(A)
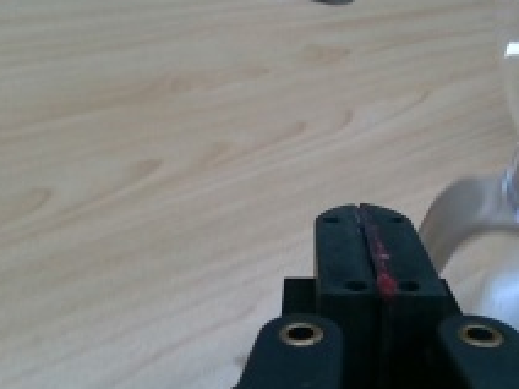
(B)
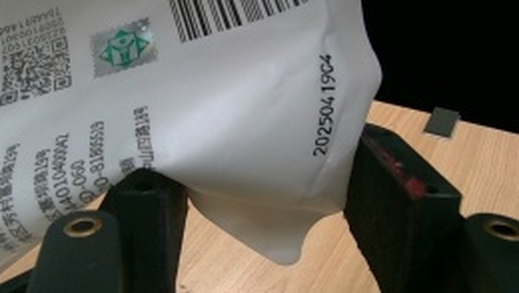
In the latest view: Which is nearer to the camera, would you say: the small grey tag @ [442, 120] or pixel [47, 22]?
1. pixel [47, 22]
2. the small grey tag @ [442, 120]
1.
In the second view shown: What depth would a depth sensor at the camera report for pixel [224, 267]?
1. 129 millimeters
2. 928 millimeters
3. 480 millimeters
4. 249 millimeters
4.
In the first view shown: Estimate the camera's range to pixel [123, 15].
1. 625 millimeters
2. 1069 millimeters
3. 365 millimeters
3.
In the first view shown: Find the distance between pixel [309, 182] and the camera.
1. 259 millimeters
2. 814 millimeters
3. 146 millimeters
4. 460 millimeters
1.
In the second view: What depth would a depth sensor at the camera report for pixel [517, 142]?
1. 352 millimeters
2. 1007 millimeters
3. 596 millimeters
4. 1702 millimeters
1.
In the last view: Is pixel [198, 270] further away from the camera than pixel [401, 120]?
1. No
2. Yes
1.
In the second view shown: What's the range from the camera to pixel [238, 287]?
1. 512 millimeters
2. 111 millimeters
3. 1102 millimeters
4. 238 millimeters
4.
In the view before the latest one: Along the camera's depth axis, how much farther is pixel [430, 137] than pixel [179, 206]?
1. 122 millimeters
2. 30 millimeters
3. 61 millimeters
3.
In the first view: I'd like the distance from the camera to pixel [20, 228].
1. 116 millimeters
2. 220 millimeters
2.
